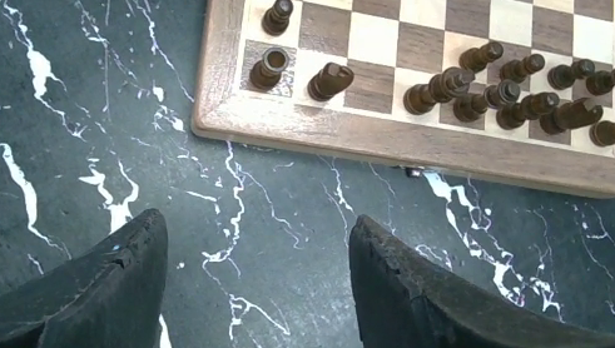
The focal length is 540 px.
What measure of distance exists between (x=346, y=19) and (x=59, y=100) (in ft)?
0.572

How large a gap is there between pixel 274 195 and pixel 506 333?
0.259 metres

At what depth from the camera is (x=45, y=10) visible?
0.302 metres

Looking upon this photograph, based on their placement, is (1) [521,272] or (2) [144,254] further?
(1) [521,272]

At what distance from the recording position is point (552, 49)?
361mm

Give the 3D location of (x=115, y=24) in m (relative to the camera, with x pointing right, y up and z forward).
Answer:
(-0.114, 0.089, 0.312)

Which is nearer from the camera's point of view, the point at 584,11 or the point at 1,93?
the point at 1,93

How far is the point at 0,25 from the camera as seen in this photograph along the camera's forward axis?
294mm

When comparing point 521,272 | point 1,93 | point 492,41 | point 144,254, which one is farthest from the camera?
point 521,272

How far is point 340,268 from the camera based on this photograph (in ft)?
1.089

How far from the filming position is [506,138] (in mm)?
345

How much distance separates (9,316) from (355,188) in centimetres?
27.6

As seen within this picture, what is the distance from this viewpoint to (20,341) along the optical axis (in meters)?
0.061

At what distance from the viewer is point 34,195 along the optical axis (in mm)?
289

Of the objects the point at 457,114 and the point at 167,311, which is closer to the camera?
the point at 167,311

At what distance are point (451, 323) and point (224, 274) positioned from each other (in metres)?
0.250

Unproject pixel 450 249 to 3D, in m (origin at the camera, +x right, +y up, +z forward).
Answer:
(0.090, -0.048, 0.353)

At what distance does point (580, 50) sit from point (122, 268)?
1.167 feet

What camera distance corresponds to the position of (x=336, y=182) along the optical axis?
33.8 cm

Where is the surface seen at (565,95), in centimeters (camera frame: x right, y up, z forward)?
(16.5, 5.1, 36.0)

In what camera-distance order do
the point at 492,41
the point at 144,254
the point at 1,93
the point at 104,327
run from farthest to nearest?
the point at 492,41, the point at 1,93, the point at 144,254, the point at 104,327

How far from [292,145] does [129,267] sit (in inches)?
8.44

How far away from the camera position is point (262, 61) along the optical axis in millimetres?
285
